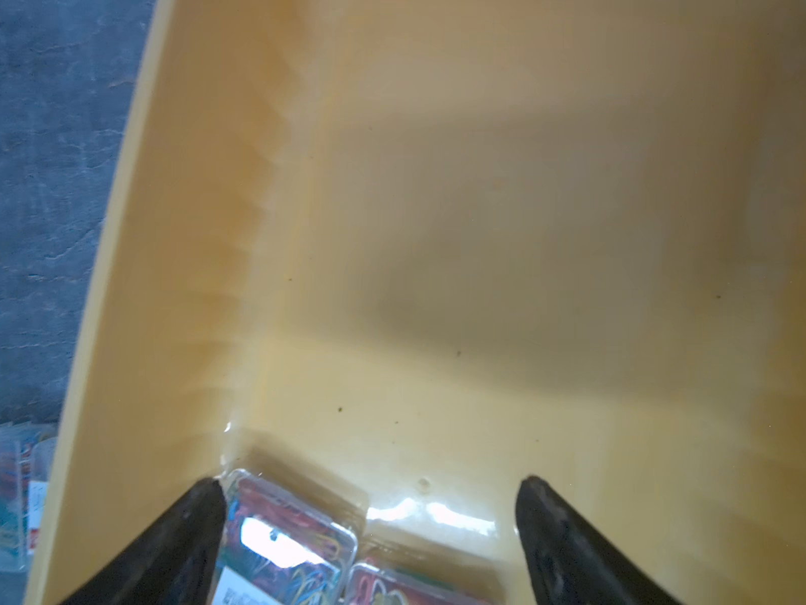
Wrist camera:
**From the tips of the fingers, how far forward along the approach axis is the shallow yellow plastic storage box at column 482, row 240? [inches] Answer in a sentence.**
Looking down the gripper's axis, the fingertips are behind the shallow yellow plastic storage box at column 482, row 240 by 3.4 inches.

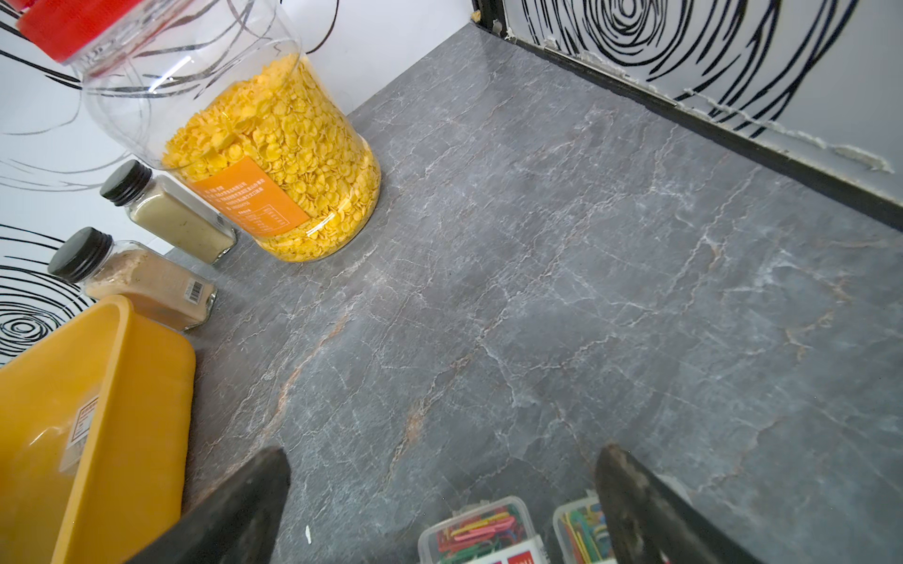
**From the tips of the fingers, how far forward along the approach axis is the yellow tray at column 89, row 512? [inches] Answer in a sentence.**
Looking down the gripper's axis, the fingertips are behind the yellow tray at column 89, row 512 by 1.4 inches.

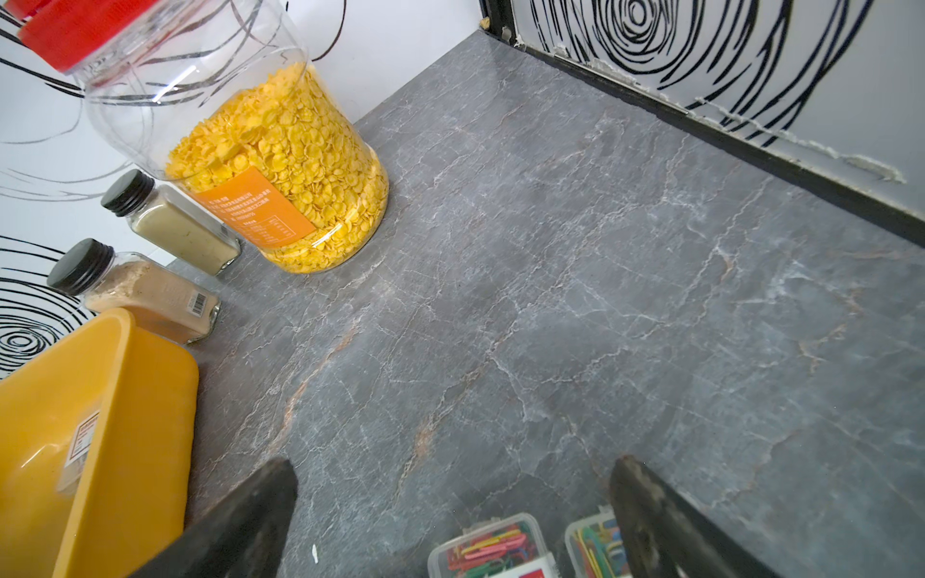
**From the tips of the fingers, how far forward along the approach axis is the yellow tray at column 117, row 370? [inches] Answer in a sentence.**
Looking down the gripper's axis, the fingertips are behind the yellow tray at column 117, row 370 by 4.2 inches.

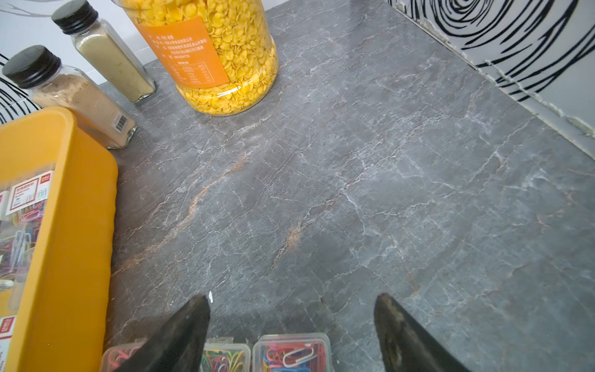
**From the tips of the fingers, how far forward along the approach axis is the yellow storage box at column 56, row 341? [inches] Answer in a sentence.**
Looking down the gripper's axis, the fingertips are behind the yellow storage box at column 56, row 341 by 0.6 inches.

